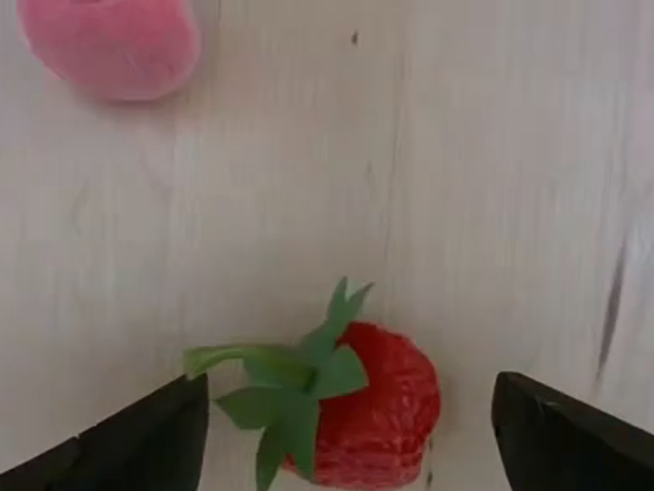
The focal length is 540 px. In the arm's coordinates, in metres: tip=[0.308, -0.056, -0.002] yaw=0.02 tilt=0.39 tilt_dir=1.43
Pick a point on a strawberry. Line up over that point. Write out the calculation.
Strawberry: pixel (340, 398)
Where the gripper would land: (337, 399)
Offset right in the picture ≈ -0.001 m
Offset up in the picture ≈ 0.002 m
Picture right, in the arm's axes = (cos(yaw), sin(yaw)) = (cos(0.02), sin(0.02)) = (1.000, 0.020)
Picture up, in the arm's axes = (-sin(yaw), cos(yaw)) = (-0.020, 1.000)
Move = offset right × picture right + offset up × picture up = -0.001 × (1.000, 0.020) + 0.002 × (-0.020, 1.000) = (-0.001, 0.002) m
New position = tip + move = (0.308, -0.056) + (-0.001, 0.002) = (0.307, -0.054) m
Distance to move = √((-0.001)² + 0.002²) = 0.002 m
Lined up already (within 0.02 m)? 0.002 < 0.02, so yes
